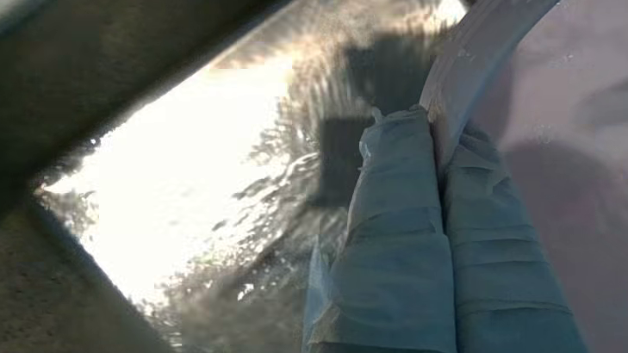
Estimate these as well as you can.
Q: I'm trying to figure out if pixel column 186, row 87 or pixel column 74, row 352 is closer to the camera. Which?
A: Pixel column 74, row 352.
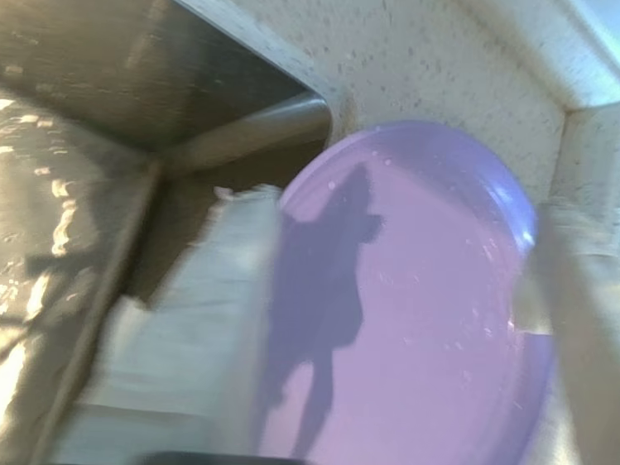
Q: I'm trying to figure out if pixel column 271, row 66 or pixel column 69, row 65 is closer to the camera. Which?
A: Pixel column 271, row 66.
